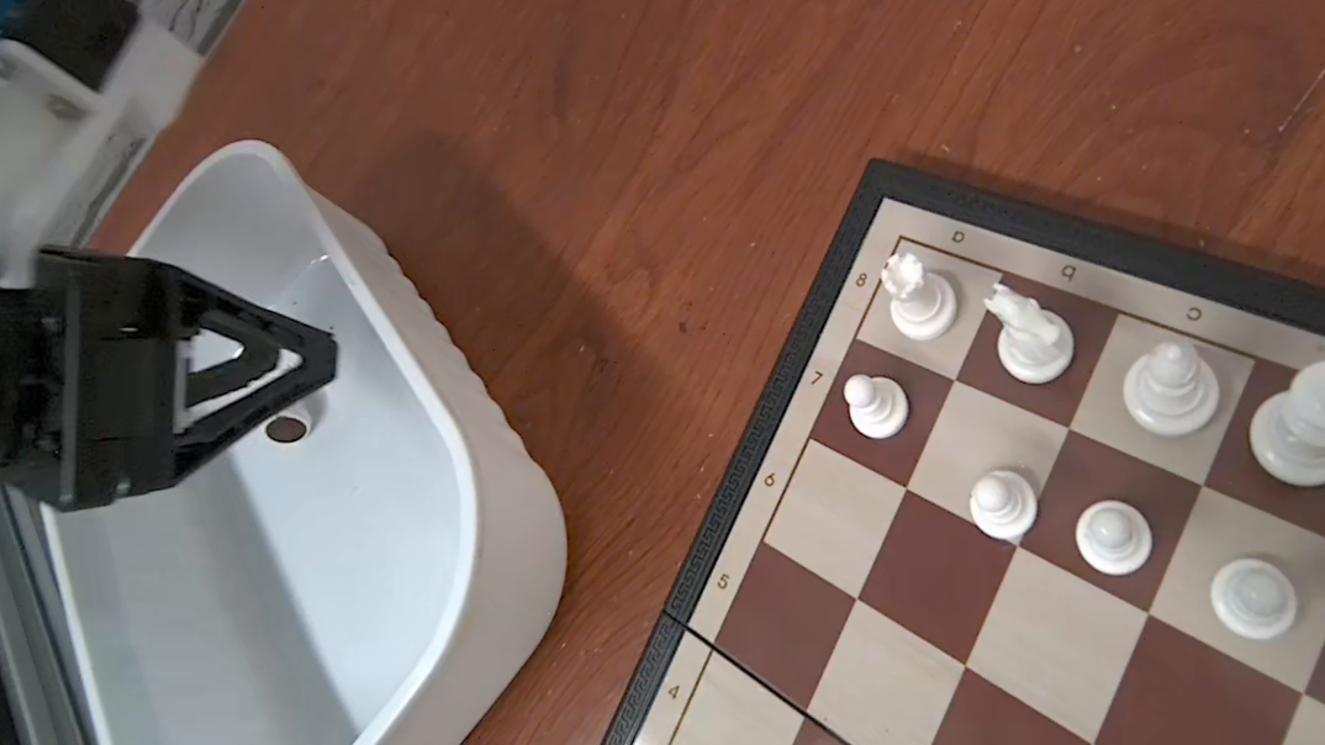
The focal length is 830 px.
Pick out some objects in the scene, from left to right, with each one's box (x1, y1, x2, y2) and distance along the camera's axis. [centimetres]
- white chess piece: [844, 375, 909, 439]; 22.4 cm
- white chess piece: [881, 250, 957, 340]; 23.0 cm
- white chess piece: [970, 469, 1038, 543]; 20.9 cm
- white chess piece: [984, 284, 1075, 385]; 20.7 cm
- white chess piece: [1076, 500, 1152, 576]; 19.6 cm
- white chess piece: [1123, 339, 1220, 438]; 19.0 cm
- white chess piece: [1209, 558, 1299, 640]; 18.3 cm

